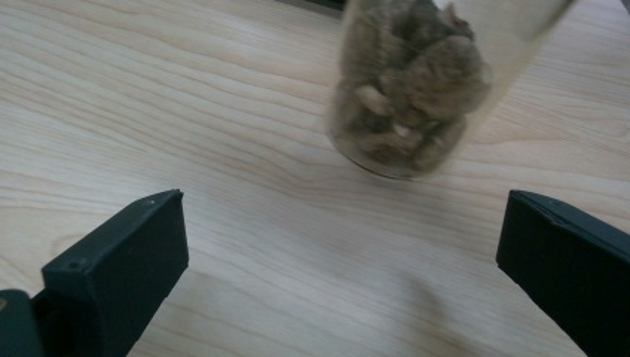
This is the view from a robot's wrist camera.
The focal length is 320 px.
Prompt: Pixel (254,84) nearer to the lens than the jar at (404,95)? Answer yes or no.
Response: No

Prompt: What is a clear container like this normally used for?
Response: It is normally used for holding or storing things.

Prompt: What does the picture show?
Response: A clear container holding brownish, lumpy pieces stands on a pale wood-grain surface, with two dark gripper fingers in the foreground.

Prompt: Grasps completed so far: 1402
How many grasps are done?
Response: 1402 grasps

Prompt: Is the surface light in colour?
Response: Yes, the surface is a pale wood-grain colour.

